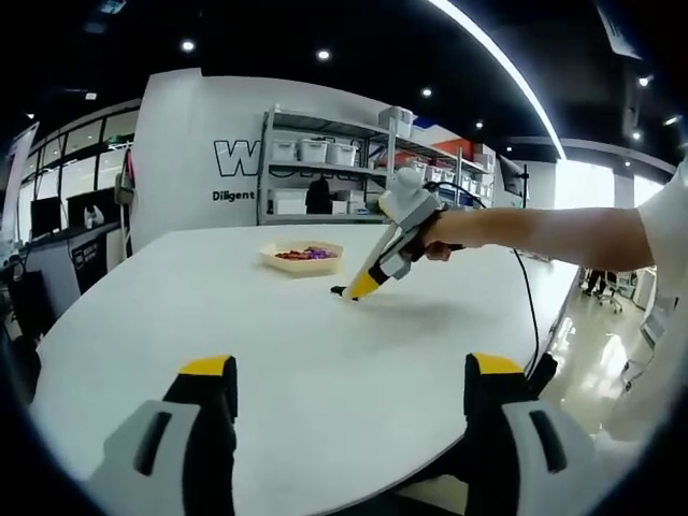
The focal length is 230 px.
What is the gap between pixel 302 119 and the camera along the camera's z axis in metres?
2.137

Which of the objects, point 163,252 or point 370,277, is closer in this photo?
point 370,277

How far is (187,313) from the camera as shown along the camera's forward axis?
0.870ft

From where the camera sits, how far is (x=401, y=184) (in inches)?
11.11

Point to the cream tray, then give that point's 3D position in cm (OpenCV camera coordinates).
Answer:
(323, 266), at (-5.4, 1.5, 47.0)

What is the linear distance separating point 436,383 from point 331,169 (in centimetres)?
241.4

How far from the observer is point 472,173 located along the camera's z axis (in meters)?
3.934

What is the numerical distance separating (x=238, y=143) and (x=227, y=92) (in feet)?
2.470

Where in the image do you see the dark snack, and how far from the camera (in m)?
(338, 290), 0.384 m

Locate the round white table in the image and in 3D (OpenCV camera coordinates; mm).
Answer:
(215, 311), at (-196, 77, 286)

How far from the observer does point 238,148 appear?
2.256 meters

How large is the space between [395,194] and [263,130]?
9.033 feet

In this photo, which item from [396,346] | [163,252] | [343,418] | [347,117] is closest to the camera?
[343,418]

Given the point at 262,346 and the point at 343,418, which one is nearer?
the point at 343,418

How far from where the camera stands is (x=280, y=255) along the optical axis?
0.519 meters

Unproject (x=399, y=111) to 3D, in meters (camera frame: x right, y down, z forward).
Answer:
(0.648, -1.912, 2.443)

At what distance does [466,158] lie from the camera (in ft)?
12.895

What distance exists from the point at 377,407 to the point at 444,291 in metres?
0.308

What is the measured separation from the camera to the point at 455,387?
0.581 feet

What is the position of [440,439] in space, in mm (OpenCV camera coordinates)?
(70, 138, 123)
